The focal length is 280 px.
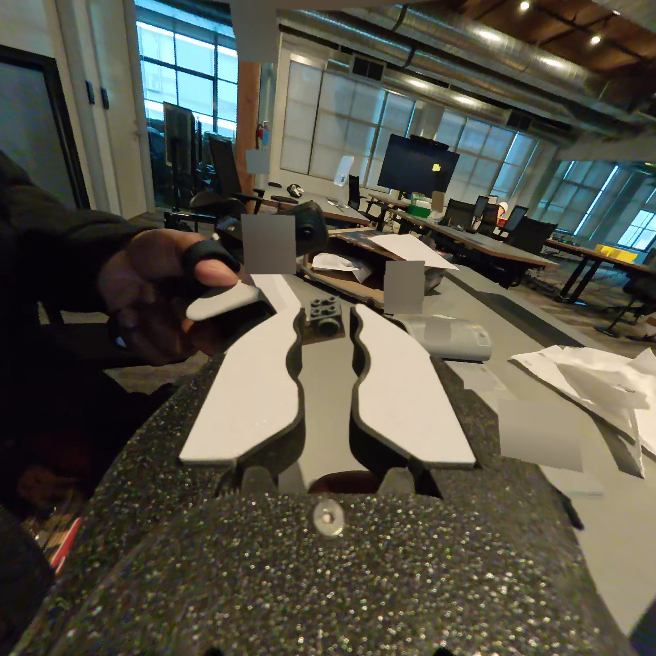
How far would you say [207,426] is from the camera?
7.0cm

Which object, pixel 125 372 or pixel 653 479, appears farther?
pixel 125 372

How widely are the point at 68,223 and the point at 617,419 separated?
61.5cm

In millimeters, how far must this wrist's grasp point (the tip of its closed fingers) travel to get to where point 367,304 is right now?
366

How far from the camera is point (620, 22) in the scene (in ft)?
10.716

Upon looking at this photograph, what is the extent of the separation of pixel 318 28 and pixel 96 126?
3712 mm

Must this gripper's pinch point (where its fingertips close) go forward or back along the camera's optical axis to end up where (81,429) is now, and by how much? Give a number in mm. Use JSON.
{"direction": "forward", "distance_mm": 78}

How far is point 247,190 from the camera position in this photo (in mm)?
2787

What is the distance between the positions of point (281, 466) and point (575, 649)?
59 millimetres

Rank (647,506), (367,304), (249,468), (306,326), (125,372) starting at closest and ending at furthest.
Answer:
(249,468) → (306,326) → (647,506) → (367,304) → (125,372)

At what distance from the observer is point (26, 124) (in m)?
0.534

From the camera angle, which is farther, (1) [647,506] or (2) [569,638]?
(1) [647,506]

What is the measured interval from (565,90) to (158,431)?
6893mm

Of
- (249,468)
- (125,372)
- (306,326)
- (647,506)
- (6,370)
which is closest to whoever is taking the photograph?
(249,468)

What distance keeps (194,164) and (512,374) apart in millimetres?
1865

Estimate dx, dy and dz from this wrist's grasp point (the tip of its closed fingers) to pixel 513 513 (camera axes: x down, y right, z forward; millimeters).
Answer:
(46, 37, -90)

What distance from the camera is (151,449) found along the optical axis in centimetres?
6.4

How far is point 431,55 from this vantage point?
435.8cm

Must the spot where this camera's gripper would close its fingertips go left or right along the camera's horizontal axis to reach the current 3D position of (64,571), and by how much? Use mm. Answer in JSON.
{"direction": "left", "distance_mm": 44}

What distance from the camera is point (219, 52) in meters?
4.989

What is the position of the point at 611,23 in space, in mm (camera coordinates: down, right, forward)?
(-3695, 3438, 3343)

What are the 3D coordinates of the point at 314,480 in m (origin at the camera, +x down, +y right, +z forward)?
(0.114, -0.010, 0.205)

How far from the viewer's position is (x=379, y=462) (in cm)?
7.1

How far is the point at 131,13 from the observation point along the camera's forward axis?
2.820m

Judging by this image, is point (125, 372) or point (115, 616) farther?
point (125, 372)

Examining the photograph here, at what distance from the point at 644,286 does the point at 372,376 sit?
5.235 m

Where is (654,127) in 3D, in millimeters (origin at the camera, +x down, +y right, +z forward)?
(-3571, 5812, 4905)
